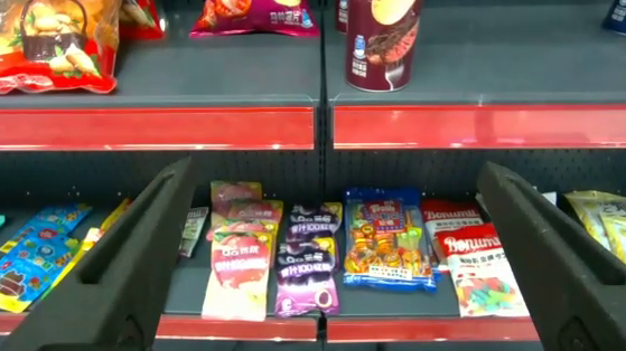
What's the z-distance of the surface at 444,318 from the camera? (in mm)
Estimated at 600mm.
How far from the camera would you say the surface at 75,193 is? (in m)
Roughly 0.82m.
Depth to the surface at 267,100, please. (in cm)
I'd estimate 34cm.
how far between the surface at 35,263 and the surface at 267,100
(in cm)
approx 68cm
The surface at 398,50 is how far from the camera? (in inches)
It's roughly 13in from the lens.
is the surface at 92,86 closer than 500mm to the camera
Yep.
